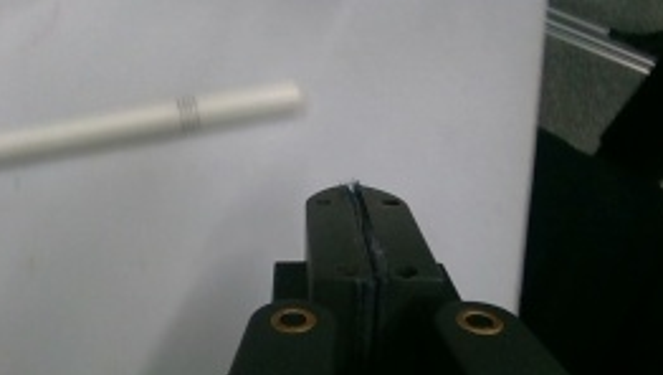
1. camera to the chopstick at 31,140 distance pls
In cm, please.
Roughly 14.0 centimetres.
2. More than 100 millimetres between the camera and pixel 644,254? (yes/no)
Yes.
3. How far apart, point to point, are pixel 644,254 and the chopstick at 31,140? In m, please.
Roughly 0.264 metres.
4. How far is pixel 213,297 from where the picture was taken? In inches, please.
About 5.2 inches from the camera.
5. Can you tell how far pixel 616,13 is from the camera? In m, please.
I'd estimate 1.225 metres.
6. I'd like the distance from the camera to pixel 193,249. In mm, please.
I'd estimate 135 millimetres.
